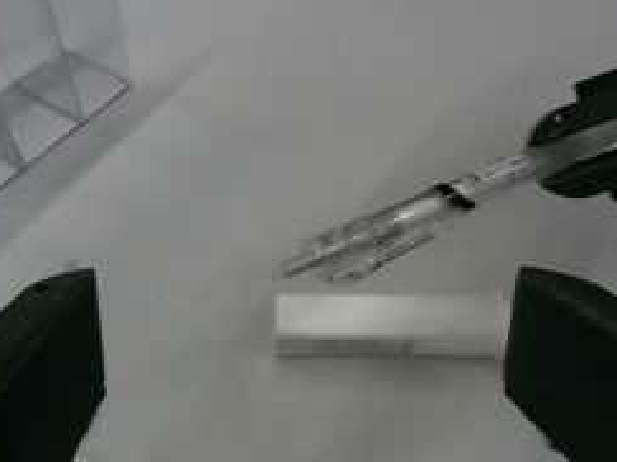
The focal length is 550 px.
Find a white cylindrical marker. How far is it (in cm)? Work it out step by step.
Pixel: (331, 326)
Endpoints: (392, 295), (392, 356)
Span in the image = 356 - 295 = 61 px
True span ≈ 2.3 cm
Depth = focal length · true span / span in the image = 550 · 2.3 / 61 = 20.7 cm
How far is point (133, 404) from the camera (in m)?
0.208
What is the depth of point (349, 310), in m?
0.210
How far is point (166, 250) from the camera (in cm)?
25.0
